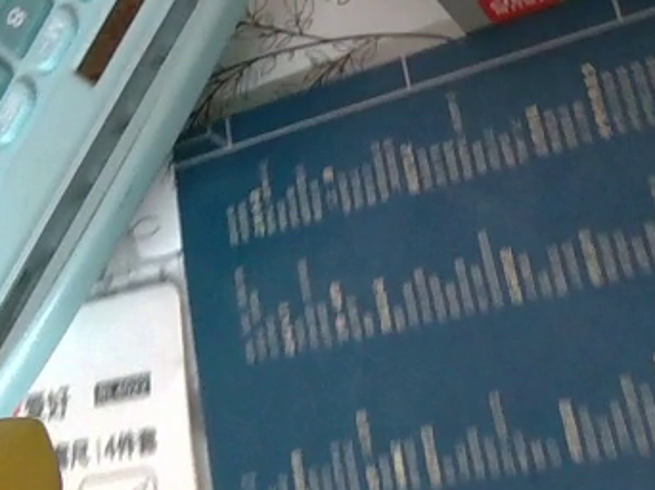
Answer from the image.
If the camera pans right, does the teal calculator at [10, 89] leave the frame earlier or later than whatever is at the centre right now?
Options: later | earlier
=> earlier
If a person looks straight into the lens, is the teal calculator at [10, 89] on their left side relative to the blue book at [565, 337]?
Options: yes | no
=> no
